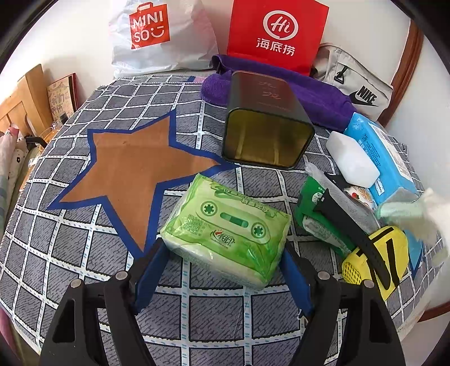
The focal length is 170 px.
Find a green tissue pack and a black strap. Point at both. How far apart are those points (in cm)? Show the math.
Green tissue pack: at (227, 228), depth ≈ 9.7 cm
Black strap: at (346, 222), depth ≈ 11.4 cm
Gap across the image ≈ 9.8 cm
Depth gap = 11.4 - 9.7 = 1.7 cm
Straight-line distance = √(gap across the image² + depth gap²) = √(9.8² + 1.7²) = 9.9 cm
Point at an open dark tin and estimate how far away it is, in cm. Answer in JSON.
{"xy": [267, 124], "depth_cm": 13.3}
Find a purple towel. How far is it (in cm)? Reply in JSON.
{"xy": [317, 96], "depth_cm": 33.2}
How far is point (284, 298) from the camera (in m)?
0.106
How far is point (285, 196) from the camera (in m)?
0.156
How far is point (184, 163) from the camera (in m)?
0.162
